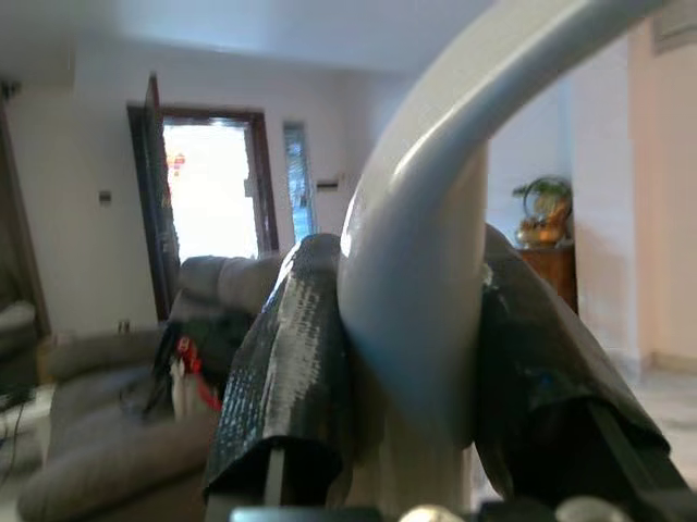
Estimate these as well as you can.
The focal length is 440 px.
1. How far is pixel (363, 348) from me, looking through this camera?
Options: 11.5 centimeters | 6.4 centimeters
6.4 centimeters
2. Length of the straight line joining pixel (439, 461) and pixel (363, 348) in cm?
2.4 centimeters.
3. Find the depth of pixel (72, 504).
Options: 87.6 centimeters | 50.9 centimeters | 150.7 centimeters | 259.2 centimeters
87.6 centimeters
4. Tell which is farther away: pixel (395, 392) or pixel (518, 92).
Options: pixel (395, 392) | pixel (518, 92)
pixel (518, 92)
5. How far back from the lens is pixel (484, 311)?
Options: 3.0 centimeters | 6.4 centimeters
6.4 centimeters
